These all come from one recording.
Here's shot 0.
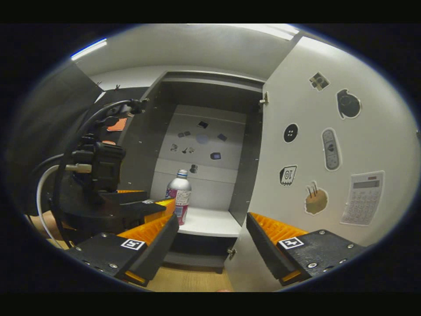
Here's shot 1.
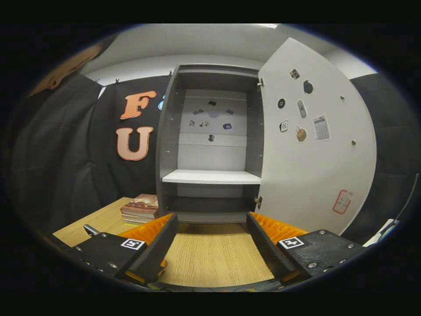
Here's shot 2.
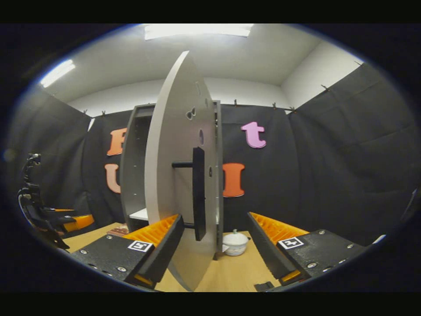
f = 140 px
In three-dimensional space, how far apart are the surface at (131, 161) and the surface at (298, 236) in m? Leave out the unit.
0.654

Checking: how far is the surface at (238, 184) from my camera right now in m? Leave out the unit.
0.881

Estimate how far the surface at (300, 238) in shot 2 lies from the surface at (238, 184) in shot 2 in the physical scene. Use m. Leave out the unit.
0.837

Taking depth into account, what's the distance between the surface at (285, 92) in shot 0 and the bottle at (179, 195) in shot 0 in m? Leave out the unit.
0.366

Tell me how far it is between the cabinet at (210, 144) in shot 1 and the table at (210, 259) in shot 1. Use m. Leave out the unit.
0.630

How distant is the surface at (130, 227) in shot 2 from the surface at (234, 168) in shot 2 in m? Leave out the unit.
0.716

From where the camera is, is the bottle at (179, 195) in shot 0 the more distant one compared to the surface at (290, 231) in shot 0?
Yes.

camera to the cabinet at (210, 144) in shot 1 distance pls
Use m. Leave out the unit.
0.761

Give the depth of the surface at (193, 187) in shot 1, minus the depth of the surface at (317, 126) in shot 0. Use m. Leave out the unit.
0.696

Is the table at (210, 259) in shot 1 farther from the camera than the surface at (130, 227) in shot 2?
No.

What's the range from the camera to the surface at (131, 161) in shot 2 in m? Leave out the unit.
0.567

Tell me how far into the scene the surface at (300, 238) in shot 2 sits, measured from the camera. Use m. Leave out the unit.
0.063

